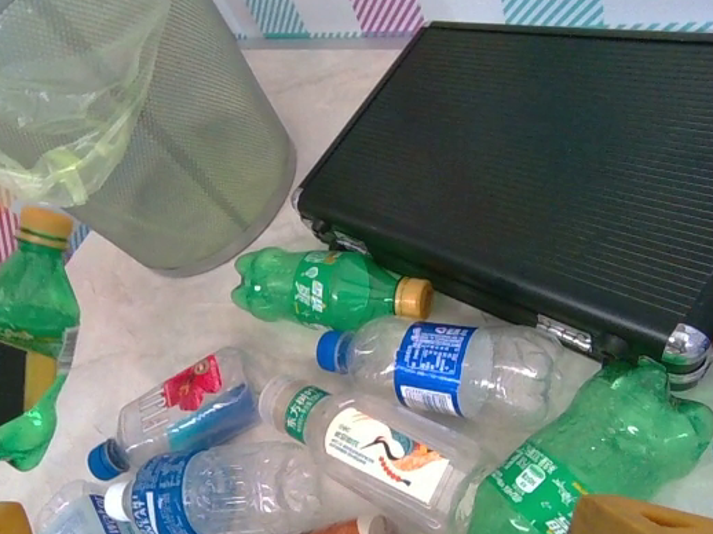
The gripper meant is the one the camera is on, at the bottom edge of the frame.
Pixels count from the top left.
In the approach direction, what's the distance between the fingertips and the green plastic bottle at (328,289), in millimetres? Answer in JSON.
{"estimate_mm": 290}
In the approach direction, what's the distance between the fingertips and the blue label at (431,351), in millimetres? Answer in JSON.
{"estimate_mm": 217}
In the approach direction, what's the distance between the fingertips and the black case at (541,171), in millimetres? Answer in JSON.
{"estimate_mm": 279}
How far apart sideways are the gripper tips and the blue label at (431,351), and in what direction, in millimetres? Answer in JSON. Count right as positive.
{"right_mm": 83}
